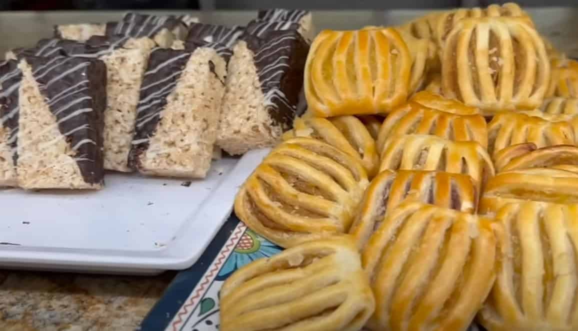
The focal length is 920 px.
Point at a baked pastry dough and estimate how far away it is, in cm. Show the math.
Pixel: (302, 192)
Edge pixels: (237, 215), (364, 170)
Size in the image = sqrt((364 - 237)^2 + (215 - 170)^2) = 135 px
True size: about 8.5 cm
Depth = focal length * true size / size in the image = 920 * 8.5 / 135 = 57.9 cm
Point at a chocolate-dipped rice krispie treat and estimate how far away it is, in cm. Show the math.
Pixel: (118, 86)
Edge pixels: (91, 37), (132, 170)
Size in the image = sqrt((132 - 91)^2 + (170 - 37)^2) = 139 px
True size: about 10.2 cm
Depth = focal length * true size / size in the image = 920 * 10.2 / 139 = 67.5 cm
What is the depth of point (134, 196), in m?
0.635
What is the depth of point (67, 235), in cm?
59.3
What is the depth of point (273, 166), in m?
0.591
